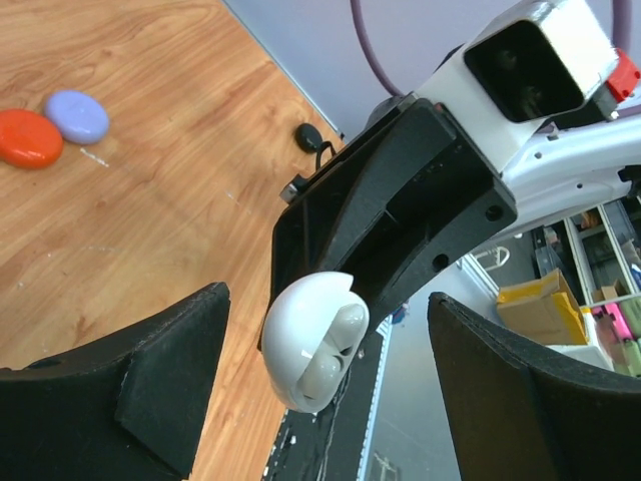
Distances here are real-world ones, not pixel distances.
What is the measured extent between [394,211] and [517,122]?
0.068m

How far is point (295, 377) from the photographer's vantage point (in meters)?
0.126

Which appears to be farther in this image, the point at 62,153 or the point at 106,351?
the point at 62,153

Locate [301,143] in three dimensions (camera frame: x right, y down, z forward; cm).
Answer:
(-3.7, -15.2, 59.3)

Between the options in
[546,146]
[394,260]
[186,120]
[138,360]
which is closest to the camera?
[138,360]

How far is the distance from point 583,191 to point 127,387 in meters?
0.453

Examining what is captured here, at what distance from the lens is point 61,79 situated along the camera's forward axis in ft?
1.184

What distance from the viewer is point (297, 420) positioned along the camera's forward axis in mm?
404

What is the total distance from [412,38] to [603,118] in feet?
1.876

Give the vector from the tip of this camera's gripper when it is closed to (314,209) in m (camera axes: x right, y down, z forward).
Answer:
(-0.005, -0.035, 0.047)

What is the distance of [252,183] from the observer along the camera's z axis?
1.617 feet

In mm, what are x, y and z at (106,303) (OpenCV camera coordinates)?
(-179, 48, 315)

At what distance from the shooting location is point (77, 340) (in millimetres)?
291

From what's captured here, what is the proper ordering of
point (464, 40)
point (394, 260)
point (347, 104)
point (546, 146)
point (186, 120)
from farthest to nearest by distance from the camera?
point (347, 104) → point (464, 40) → point (186, 120) → point (546, 146) → point (394, 260)

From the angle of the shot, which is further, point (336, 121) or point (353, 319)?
point (336, 121)

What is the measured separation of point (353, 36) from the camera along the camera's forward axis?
0.664m

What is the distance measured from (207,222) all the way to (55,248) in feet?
0.480

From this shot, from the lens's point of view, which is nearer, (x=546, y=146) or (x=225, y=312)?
(x=225, y=312)

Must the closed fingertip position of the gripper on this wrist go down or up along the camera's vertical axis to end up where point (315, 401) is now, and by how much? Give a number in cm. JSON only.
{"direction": "down", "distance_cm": 3.6}

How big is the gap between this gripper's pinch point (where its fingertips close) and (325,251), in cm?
2.0

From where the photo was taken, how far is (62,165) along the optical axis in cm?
33.2

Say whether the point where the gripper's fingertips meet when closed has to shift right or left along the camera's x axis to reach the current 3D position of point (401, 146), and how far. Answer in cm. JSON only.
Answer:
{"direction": "right", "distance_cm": 3.2}

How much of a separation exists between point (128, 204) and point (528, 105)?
0.336 metres

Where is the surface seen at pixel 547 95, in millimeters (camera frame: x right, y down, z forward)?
(86, -58, 151)

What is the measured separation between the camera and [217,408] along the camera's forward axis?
34.9cm

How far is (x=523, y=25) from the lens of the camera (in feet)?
0.446

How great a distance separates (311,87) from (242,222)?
1.322 feet
